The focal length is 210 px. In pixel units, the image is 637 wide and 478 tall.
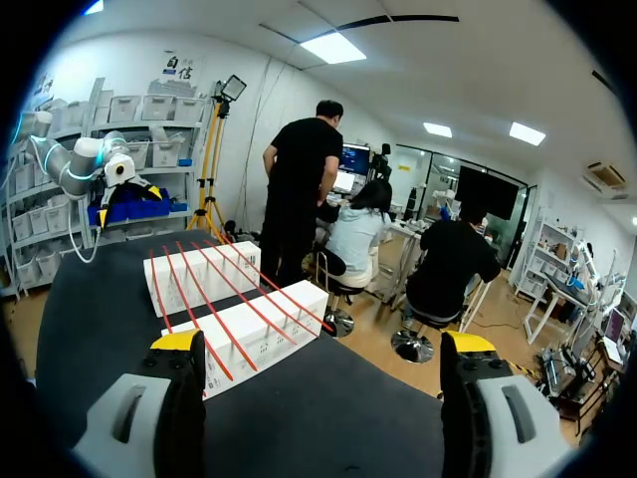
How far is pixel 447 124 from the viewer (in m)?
3.00

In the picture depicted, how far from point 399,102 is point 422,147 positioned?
2286 millimetres

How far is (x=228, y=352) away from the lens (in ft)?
0.74

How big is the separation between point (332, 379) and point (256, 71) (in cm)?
308.8

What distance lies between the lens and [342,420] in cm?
23.1

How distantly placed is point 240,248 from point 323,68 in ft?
10.18

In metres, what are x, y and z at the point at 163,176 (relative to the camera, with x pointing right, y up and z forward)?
(-1.727, 0.720, 1.702)

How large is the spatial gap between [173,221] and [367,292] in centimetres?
225.3

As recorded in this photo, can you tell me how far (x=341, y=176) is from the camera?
8.515ft

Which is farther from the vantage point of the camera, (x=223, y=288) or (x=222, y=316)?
(x=223, y=288)

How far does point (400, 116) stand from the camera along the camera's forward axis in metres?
3.48

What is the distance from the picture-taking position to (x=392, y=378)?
31.6 centimetres

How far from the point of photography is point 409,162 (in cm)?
497.1

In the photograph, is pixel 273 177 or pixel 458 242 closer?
pixel 458 242

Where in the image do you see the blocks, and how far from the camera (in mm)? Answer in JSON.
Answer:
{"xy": [261, 332], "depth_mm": 263}

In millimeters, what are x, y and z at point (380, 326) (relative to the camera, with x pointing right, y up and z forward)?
(480, -693, 1620)

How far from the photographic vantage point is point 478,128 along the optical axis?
2481 mm

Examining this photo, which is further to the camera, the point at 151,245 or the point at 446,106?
the point at 446,106
